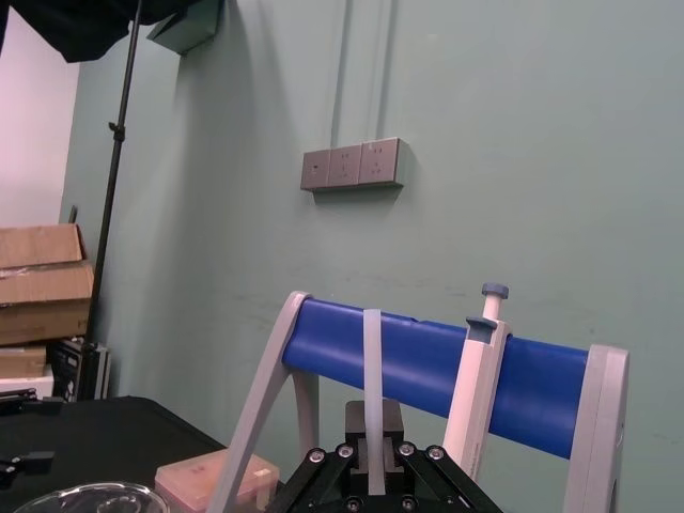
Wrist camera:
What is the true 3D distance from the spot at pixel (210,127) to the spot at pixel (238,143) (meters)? about 0.19 metres
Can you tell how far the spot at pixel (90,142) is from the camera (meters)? about 2.15 metres
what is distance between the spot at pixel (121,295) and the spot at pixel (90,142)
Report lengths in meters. about 1.00 metres
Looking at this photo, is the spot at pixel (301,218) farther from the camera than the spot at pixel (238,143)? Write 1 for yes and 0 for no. 0
